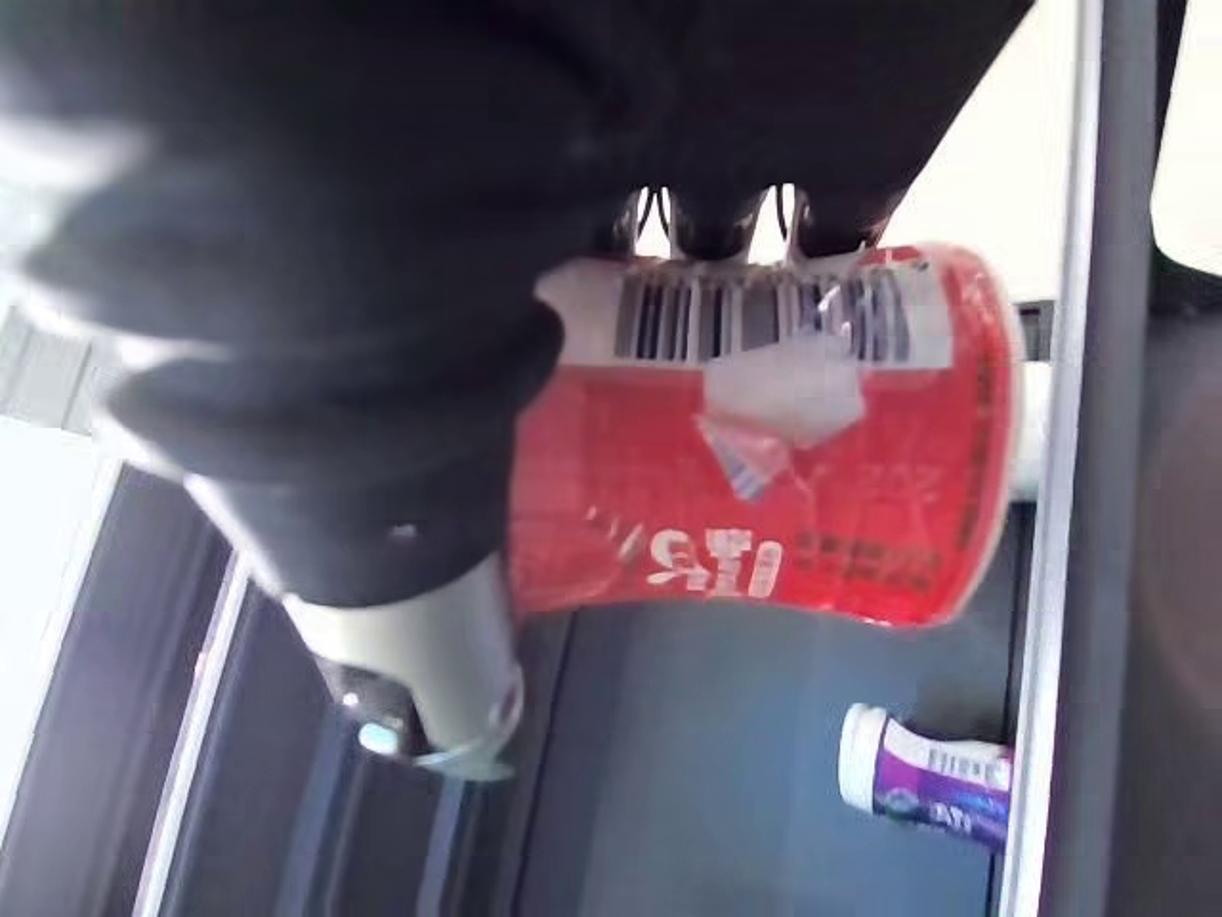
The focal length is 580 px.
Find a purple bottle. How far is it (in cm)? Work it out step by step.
Pixel: (934, 776)
Endpoints: (912, 822), (937, 740)
Size in the image = √((937 − 912)² + (822 − 740)²) = 86 px
Actual size ≈ 4.4 cm
Distance = focal length × actual size ÷ size in the image = 580 × 4.4 ÷ 86 = 29.7 cm
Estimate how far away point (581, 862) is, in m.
0.46
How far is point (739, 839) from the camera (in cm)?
41.2
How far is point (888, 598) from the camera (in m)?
0.09
